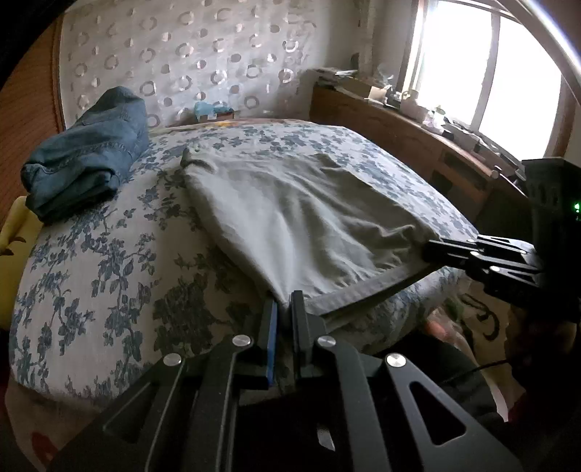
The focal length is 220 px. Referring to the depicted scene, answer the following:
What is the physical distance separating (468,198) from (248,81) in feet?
6.495

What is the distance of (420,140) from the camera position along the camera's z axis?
1.167 m

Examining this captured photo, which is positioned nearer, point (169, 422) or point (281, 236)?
point (169, 422)

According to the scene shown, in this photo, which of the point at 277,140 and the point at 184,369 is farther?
the point at 277,140

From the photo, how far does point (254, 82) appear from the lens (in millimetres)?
1647

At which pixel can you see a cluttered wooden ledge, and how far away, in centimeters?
[418,130], 115.3 centimeters

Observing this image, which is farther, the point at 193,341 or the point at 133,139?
the point at 133,139

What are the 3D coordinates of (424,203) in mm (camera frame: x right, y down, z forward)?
(235, -71, 321)

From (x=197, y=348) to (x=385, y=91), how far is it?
2148mm

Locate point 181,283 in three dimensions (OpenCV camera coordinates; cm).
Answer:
(-8.4, 3.1, 16.8)

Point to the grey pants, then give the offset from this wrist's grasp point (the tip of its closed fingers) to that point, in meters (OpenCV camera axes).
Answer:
(301,218), offset (0.017, -0.061, 0.089)

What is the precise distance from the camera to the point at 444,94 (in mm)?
1180

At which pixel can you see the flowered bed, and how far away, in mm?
(109,261), 168 mm

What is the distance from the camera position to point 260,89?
1713mm

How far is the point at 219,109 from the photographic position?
1.643 metres

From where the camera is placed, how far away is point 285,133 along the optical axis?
1.462ft

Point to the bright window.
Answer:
(490, 61)

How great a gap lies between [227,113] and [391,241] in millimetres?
1919

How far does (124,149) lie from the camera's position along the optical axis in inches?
8.97

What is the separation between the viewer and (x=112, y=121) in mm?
217

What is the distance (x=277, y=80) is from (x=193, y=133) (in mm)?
1845
